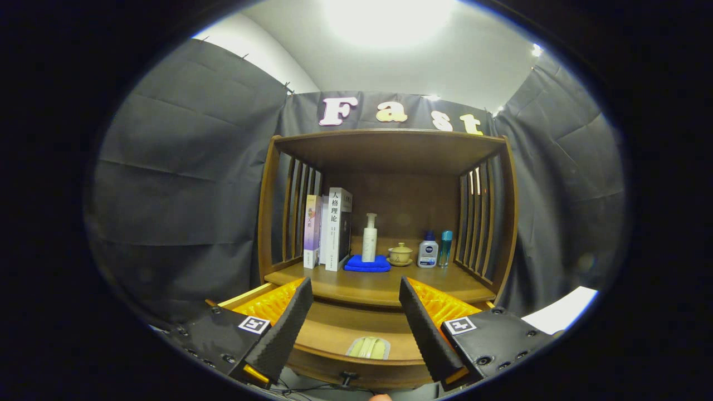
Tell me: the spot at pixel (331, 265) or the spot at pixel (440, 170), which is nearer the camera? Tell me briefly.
That's the spot at pixel (331, 265).
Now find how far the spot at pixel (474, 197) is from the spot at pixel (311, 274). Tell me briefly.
I get 52.5 centimetres.
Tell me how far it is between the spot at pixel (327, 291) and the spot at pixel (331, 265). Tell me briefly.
My estimate is 13.6 centimetres.
